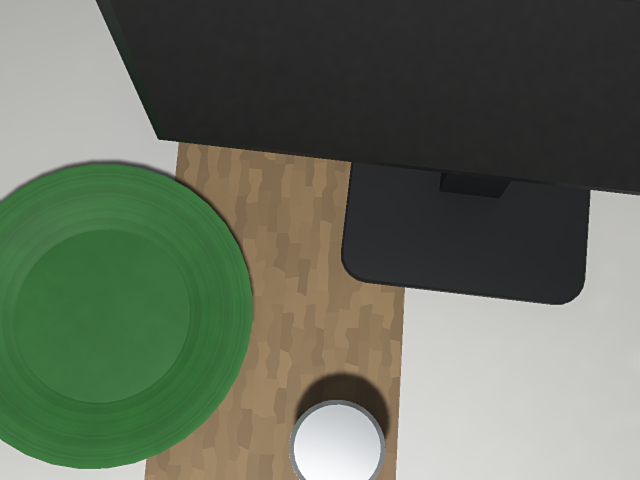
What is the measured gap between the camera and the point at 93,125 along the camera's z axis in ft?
3.14

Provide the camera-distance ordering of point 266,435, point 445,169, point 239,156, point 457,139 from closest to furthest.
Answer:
point 457,139 < point 445,169 < point 266,435 < point 239,156

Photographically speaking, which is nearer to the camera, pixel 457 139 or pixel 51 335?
pixel 457 139

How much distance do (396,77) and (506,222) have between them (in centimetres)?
30.5

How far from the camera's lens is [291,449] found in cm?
78.4

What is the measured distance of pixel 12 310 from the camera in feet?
2.99

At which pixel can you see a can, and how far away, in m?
[337, 443], 0.784 m

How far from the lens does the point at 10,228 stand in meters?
0.92

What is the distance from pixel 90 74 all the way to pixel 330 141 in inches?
11.46

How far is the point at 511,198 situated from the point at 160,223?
1.045 ft

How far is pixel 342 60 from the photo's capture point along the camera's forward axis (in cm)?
64.5

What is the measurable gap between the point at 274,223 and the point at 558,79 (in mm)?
366

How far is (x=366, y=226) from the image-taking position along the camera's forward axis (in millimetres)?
925

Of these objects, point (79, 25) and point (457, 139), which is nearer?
point (457, 139)

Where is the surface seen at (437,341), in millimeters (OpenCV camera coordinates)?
(105, 90, 914)

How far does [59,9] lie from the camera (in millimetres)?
983

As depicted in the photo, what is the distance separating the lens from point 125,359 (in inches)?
35.53

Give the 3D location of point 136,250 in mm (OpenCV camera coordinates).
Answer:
(-165, 9, 925)
